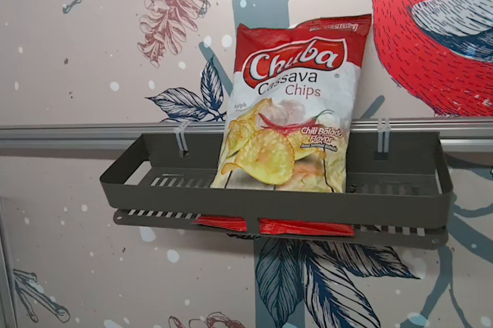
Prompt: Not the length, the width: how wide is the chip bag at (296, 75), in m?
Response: 0.159m wide.

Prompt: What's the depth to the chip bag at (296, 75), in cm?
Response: Approximately 45.0cm.

